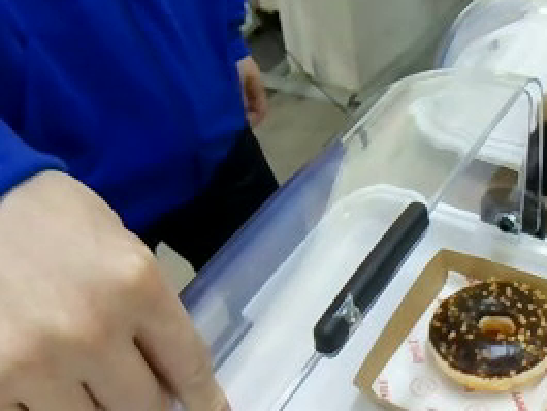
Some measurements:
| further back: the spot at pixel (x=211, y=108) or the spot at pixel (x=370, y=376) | the spot at pixel (x=211, y=108) |
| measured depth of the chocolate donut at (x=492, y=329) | 50.5 centimeters |
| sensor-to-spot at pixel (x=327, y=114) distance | 219.7 centimeters |
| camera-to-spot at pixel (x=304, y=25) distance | 200.3 centimeters |
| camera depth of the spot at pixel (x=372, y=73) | 202.2 centimeters |
